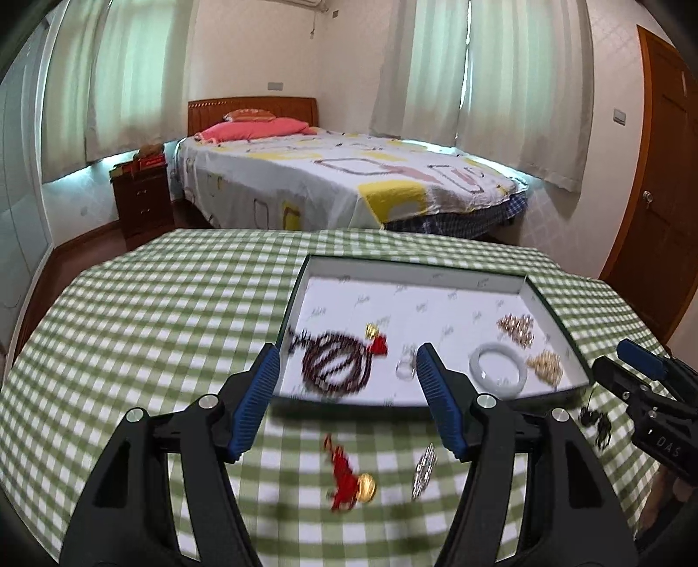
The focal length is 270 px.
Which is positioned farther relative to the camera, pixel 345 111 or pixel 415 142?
pixel 345 111

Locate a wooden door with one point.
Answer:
(663, 188)

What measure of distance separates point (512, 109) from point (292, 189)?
148.2 cm

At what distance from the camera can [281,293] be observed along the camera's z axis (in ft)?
1.09

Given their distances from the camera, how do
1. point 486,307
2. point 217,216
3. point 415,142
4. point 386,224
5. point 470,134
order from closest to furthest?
1. point 486,307
2. point 386,224
3. point 217,216
4. point 470,134
5. point 415,142

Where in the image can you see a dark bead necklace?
(336, 364)

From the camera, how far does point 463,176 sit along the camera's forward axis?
1.05 metres

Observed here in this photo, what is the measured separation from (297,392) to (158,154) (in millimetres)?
2115

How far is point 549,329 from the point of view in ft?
0.93

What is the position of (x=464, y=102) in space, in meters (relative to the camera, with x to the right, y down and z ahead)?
(0.787, -1.228, 1.421)

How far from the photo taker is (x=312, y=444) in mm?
178

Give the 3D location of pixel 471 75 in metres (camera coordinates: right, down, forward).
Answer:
(0.805, -1.360, 1.241)

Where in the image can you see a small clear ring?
(406, 367)

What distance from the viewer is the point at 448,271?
0.35m

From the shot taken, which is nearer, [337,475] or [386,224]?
[337,475]

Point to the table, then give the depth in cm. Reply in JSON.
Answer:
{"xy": [131, 314], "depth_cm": 26.2}

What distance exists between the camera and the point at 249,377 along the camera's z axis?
0.09m

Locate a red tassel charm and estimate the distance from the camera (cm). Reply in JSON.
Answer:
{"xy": [349, 478], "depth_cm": 15.1}

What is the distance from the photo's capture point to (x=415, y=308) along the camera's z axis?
1.065 feet

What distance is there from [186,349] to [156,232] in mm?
1866

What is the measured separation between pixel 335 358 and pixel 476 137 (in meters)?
1.78

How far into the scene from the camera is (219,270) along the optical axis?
0.36 metres

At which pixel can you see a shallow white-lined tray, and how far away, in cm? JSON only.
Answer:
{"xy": [563, 332], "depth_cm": 25.6}
